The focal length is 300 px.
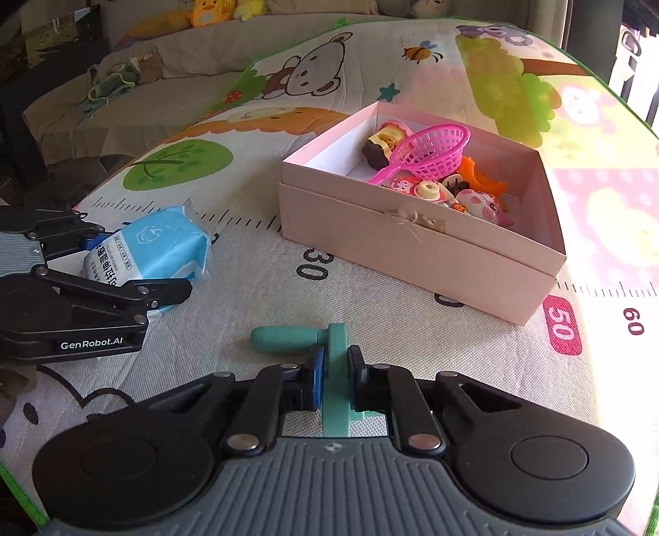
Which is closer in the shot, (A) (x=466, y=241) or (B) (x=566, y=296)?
(A) (x=466, y=241)

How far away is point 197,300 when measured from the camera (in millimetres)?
203

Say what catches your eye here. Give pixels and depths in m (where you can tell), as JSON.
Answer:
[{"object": "pink open box", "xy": [412, 248], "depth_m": 0.194}, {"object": "cartoon play mat", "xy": [371, 297], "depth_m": 0.210}, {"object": "pink toy basket", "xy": [433, 155]}, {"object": "rounded handle", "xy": [336, 351]}]

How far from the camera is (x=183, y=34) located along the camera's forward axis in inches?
42.03

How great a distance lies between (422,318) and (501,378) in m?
0.067

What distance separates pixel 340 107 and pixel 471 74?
257 mm

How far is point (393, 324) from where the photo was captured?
195 mm

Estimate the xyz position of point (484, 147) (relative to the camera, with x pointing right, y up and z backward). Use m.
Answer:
(0.167, 0.144, -0.288)

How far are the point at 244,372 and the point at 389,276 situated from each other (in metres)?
0.121

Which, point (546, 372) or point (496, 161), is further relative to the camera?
point (496, 161)

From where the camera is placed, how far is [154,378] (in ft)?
0.526

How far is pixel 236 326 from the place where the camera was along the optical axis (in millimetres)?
191

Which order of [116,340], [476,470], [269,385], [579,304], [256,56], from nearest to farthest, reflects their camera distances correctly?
1. [476,470]
2. [269,385]
3. [116,340]
4. [579,304]
5. [256,56]

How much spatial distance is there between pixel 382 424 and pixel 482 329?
3.98 inches

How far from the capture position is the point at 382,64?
19.47 inches

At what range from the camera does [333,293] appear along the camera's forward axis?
0.693 ft

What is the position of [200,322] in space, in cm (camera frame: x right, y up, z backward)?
(-8.9, -3.0, -19.1)

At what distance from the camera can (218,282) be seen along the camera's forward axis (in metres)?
0.215
